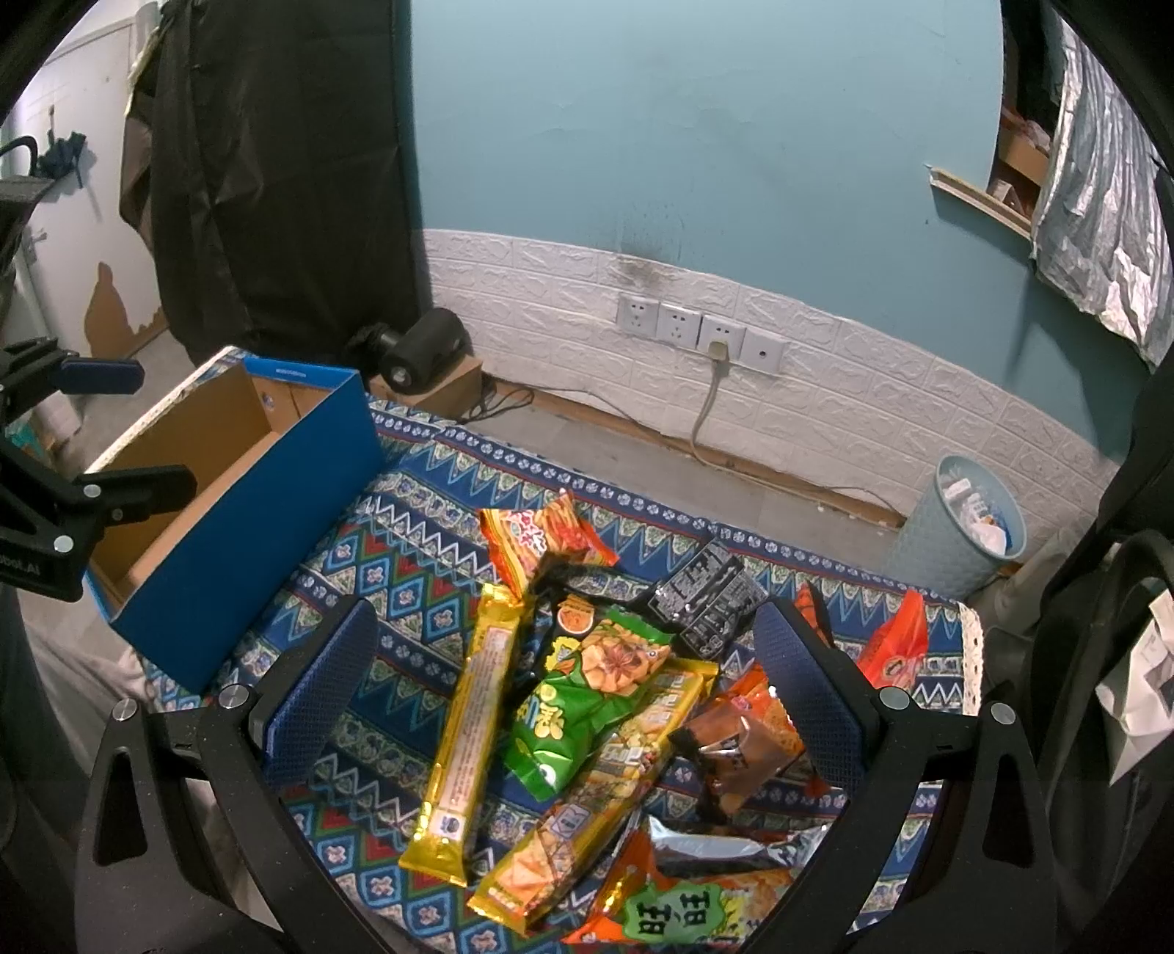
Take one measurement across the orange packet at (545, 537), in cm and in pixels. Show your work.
True size ≈ 7.7 cm
Opposite edges: (490, 559), (583, 522)
Size in the image = √((583 - 490)² + (559 - 522)²) = 100 px
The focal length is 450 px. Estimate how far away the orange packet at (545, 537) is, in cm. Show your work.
Depth = focal length × true size / size in the image = 450 × 7.7 / 100 = 34.6 cm
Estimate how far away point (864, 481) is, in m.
0.827
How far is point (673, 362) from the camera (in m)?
0.886
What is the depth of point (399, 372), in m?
0.931
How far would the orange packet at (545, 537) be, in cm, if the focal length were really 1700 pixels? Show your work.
Depth = focal length × true size / size in the image = 1700 × 7.7 / 100 = 130.9 cm
